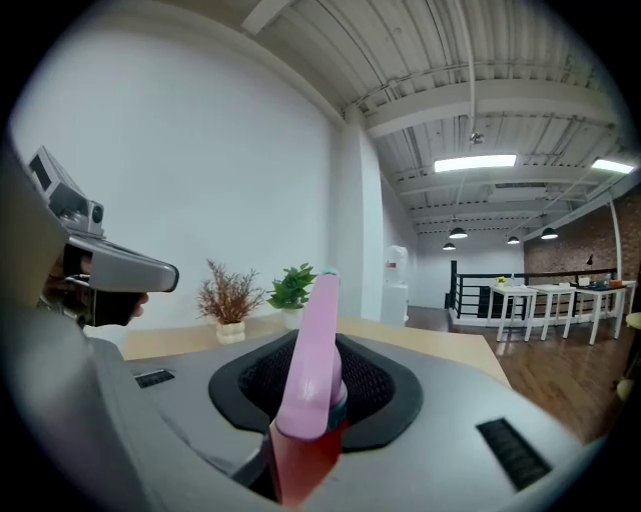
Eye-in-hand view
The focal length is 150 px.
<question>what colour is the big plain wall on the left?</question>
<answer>it's white.</answer>
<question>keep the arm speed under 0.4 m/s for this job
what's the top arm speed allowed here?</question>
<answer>0.4 m/s</answer>
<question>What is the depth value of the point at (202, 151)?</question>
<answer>The camera is 54.1 cm from the point at (202, 151).</answer>
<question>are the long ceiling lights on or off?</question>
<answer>they're switched on.</answer>
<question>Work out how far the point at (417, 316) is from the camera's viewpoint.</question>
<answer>Approximately 273.0 cm.</answer>
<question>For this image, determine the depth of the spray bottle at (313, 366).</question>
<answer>Estimated at 7.1 cm.</answer>
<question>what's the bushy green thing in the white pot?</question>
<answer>a potted plant</answer>
